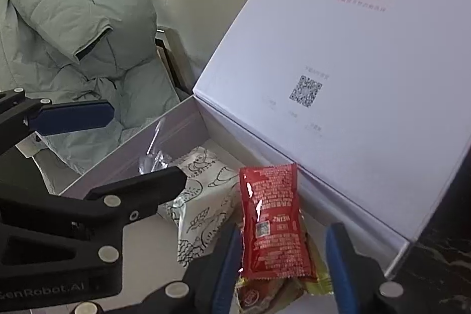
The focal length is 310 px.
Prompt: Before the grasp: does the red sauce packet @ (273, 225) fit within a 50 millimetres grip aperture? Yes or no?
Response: Yes.

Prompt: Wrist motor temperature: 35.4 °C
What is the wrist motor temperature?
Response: 35.4 °C

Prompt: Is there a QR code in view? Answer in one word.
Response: Yes

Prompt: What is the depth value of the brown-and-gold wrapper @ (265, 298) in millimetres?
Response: 165

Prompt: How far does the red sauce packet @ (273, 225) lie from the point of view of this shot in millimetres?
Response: 172

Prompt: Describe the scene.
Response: An open, pale box holds several packets, including a shiny red one and a white one with line drawings. Black gripper parts reach in from the left and bottom of the view. A pale grey-green padded garment lies behind the box.

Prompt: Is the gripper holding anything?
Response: The gripper's fingers are on either side of a red packet, but they don't appear to be gripping it.

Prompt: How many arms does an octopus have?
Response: An octopus has eight arms.

